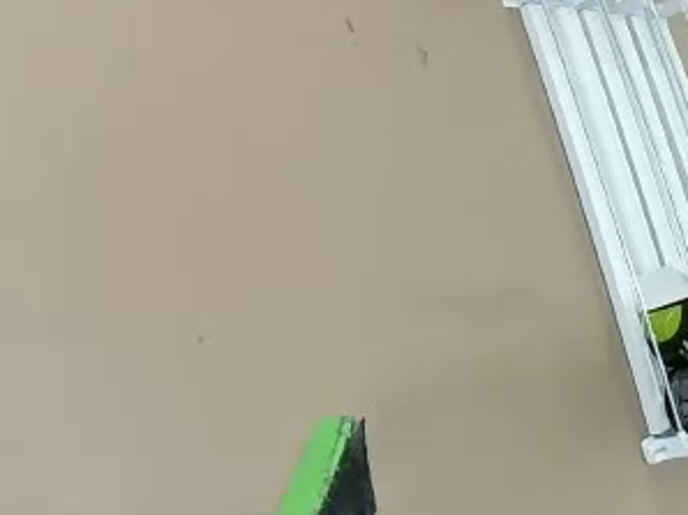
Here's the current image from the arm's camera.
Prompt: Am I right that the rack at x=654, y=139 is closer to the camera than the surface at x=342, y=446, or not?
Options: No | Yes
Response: No

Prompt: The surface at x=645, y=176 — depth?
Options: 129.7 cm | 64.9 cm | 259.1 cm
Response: 64.9 cm

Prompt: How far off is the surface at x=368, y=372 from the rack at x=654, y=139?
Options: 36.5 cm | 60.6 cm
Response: 36.5 cm

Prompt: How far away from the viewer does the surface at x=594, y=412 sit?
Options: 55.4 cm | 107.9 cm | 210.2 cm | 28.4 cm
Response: 55.4 cm

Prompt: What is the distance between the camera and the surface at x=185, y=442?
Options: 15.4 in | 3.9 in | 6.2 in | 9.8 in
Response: 15.4 in

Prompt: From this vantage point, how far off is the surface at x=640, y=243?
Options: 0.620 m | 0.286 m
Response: 0.620 m

